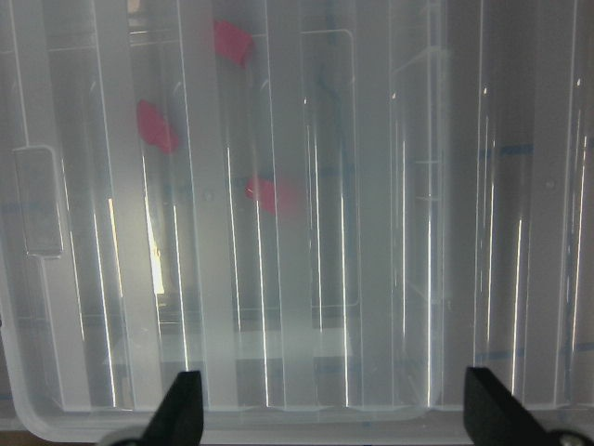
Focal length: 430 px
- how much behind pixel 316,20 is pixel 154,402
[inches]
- ~2.1 in
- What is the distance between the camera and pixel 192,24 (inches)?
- ~12.1 in
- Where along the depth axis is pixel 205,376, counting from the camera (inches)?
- ~13.7 in
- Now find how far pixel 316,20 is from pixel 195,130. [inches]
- ~4.6 in
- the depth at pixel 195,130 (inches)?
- ~12.5 in
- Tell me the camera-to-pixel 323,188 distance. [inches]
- ~12.6 in
